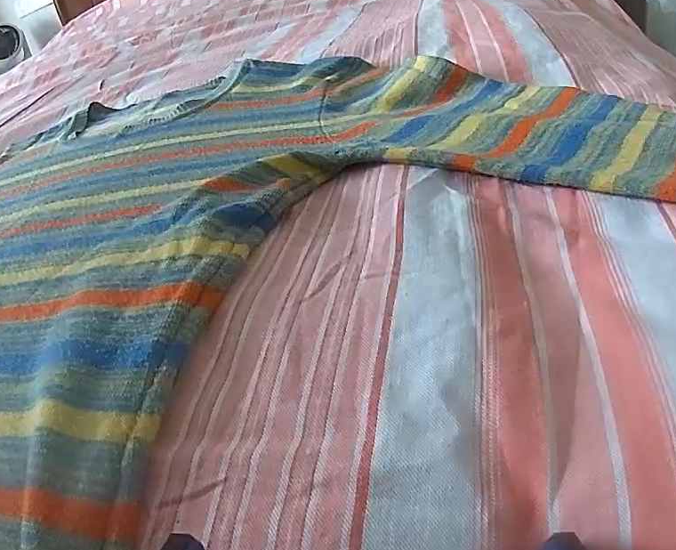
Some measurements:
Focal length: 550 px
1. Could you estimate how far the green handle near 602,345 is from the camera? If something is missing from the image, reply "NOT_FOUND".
NOT_FOUND
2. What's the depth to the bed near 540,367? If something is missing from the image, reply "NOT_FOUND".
The depth is 14.8 centimeters.
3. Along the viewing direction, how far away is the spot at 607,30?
Its depth is about 49.4 centimeters.
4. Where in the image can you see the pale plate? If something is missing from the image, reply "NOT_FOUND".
NOT_FOUND
